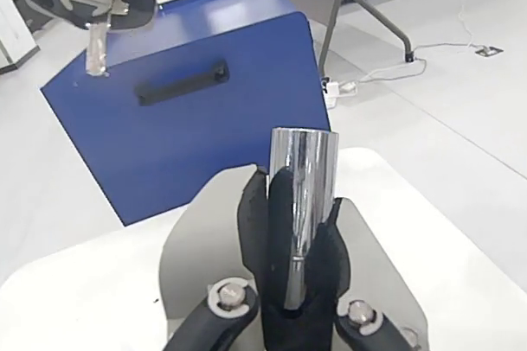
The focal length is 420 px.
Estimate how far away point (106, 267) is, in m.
0.576
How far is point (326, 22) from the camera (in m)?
2.363
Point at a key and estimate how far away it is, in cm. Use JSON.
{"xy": [98, 52], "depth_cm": 18.8}
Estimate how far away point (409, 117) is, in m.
2.023
